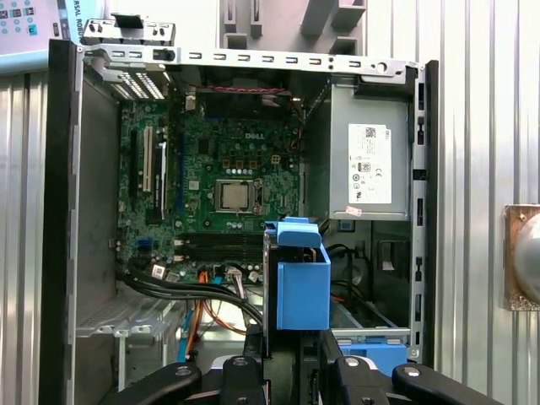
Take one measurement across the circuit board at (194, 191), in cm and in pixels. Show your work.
True size ≈ 24.3 cm
Opposite edges: (119, 189), (299, 195)
Size in the image = √((299 − 119)² + (195 − 189)²) = 180 px
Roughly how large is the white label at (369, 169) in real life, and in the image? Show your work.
True size ≈ 7.6 cm
Opposite edges: (369, 125), (369, 202)
Size in the image = 202 − 125 = 77 px
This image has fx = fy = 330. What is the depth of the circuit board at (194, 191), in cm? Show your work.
Depth = focal length × true size ÷ size in the image = 330 × 24.3 ÷ 180 = 44.5 cm
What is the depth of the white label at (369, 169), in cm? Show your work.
Depth = focal length × true size ÷ size in the image = 330 × 7.6 ÷ 77 = 32.6 cm
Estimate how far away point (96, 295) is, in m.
0.390
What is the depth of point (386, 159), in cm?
32.7
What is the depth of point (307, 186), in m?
0.459
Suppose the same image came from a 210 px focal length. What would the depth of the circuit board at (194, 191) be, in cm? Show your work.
Depth = focal length × true size ÷ size in the image = 210 × 24.3 ÷ 180 = 28.4 cm
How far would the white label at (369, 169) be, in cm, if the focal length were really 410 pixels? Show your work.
Depth = focal length × true size ÷ size in the image = 410 × 7.6 ÷ 77 = 40.5 cm
